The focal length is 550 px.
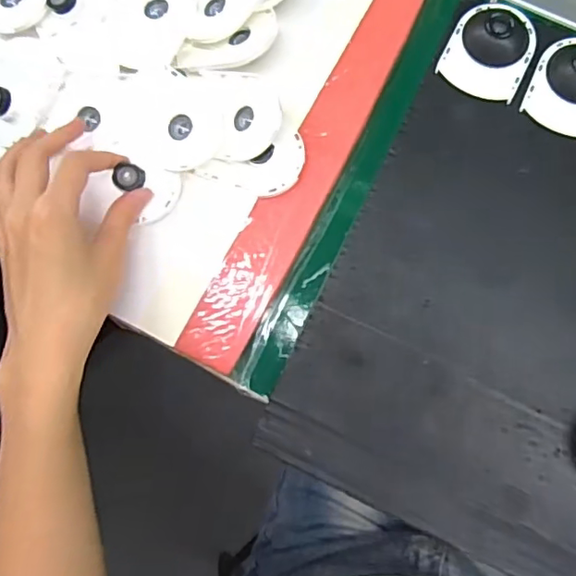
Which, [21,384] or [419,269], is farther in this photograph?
[419,269]

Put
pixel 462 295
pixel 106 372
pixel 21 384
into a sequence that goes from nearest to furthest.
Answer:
1. pixel 21 384
2. pixel 462 295
3. pixel 106 372

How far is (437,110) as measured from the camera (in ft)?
1.24

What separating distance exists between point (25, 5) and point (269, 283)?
0.28 m

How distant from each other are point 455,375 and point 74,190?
0.26 meters

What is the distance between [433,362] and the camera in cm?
35.7

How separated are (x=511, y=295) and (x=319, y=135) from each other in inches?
6.86

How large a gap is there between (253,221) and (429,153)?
0.13 metres

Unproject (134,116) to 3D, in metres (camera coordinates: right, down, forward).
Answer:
(-0.102, -0.120, 0.384)

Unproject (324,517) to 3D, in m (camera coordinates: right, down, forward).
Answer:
(0.040, 0.218, 0.546)

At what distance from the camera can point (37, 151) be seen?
35.1cm

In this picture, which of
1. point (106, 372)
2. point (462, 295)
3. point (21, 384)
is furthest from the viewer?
point (106, 372)

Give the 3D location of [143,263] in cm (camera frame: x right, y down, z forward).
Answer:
(-9.4, -1.9, 38.8)

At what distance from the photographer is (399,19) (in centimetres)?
39.1

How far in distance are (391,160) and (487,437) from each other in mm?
199

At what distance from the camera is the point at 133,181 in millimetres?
374

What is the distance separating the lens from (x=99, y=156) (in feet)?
1.14

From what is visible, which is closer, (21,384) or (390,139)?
(21,384)

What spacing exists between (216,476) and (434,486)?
842 millimetres

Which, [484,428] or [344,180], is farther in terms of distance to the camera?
[344,180]

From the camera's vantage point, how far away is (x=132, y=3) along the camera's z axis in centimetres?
39.1

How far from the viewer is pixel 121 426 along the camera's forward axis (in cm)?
107.0

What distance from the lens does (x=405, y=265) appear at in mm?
367
